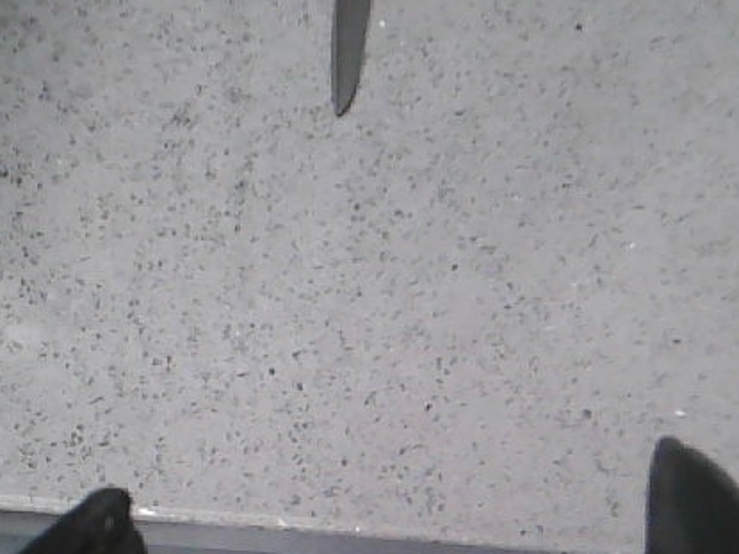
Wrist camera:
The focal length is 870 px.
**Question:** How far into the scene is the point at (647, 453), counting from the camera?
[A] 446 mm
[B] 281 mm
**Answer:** [B] 281 mm

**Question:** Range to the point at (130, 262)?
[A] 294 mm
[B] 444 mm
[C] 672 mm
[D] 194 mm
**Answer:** [A] 294 mm

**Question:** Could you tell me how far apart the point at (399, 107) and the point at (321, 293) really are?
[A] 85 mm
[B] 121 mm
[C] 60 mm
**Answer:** [A] 85 mm

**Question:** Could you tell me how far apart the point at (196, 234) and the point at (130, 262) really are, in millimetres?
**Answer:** 24 mm

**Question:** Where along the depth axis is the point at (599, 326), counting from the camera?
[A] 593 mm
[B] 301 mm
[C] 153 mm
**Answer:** [B] 301 mm

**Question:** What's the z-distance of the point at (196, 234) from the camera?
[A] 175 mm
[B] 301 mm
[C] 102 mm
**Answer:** [B] 301 mm

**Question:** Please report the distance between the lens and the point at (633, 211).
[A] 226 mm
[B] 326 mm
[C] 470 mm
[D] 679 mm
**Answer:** [B] 326 mm

